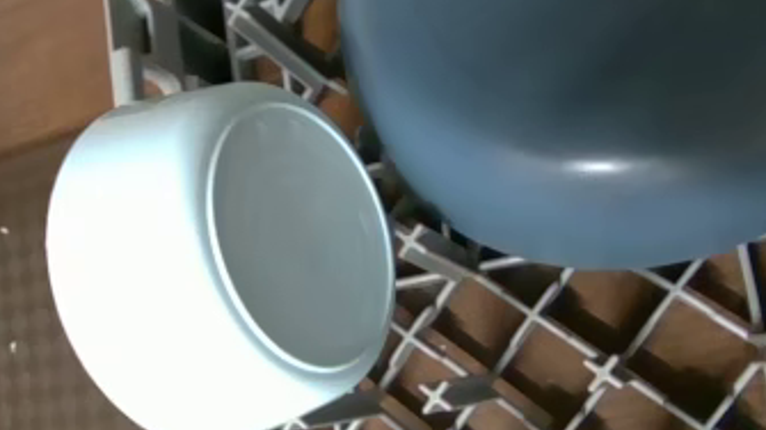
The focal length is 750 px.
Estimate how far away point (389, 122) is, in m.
0.251
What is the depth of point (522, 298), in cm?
31.7
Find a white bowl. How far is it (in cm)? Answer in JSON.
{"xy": [216, 234], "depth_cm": 18.7}
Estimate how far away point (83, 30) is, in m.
0.449
